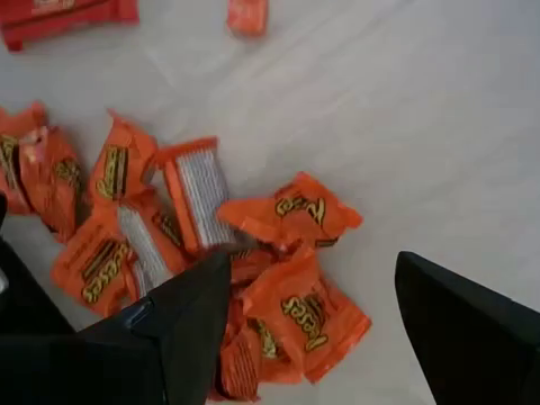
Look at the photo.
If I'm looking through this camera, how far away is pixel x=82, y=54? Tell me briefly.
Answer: 23 cm from the camera.
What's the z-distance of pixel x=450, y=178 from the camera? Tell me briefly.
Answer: Roughly 22 cm from the viewpoint.
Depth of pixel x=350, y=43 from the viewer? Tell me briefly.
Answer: 22 cm from the camera.
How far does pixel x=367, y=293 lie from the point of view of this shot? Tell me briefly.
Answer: 24 cm, roughly.
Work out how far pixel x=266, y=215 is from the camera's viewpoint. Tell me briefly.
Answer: Somewhere near 21 cm.
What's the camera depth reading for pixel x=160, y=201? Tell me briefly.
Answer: It's 22 cm away.
